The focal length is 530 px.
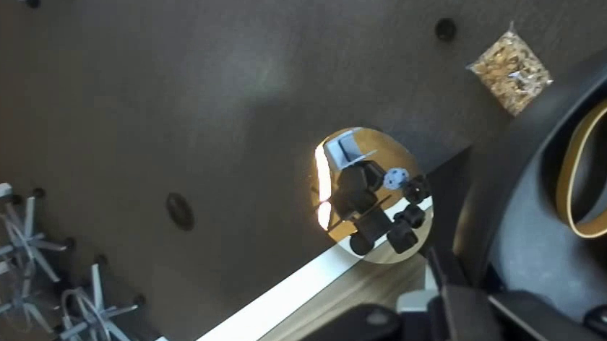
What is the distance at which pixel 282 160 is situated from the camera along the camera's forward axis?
2.18 m

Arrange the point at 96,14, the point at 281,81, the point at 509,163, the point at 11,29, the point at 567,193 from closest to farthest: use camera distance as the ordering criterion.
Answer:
the point at 509,163
the point at 567,193
the point at 281,81
the point at 96,14
the point at 11,29

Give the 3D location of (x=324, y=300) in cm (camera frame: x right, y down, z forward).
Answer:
(6.3, 39.7, 159.2)

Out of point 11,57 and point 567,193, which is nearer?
point 567,193

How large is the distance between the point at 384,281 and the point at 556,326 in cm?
162.2

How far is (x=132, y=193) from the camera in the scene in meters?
2.92

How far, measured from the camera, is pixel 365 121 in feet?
6.19

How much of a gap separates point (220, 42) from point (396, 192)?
1098mm

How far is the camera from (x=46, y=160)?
10.990ft

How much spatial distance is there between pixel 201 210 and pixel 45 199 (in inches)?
56.55

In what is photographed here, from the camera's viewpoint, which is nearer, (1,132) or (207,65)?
(207,65)

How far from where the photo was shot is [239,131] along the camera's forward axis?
2.29 m

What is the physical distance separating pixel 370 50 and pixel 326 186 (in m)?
0.52

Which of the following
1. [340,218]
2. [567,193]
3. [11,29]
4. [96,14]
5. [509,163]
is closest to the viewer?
[509,163]

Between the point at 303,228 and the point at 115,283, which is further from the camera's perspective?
the point at 115,283

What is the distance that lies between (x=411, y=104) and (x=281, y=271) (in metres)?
1.01

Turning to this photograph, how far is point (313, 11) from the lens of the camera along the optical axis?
1.91 meters

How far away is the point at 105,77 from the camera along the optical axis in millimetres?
2750

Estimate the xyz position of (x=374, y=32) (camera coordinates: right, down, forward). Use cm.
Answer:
(23.9, -45.5, 178.0)

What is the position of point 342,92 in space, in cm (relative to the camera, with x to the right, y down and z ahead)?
(14.2, -28.0, 191.9)

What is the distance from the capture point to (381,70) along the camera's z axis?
5.900 ft

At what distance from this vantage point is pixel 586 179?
171mm

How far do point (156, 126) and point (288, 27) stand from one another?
3.122ft
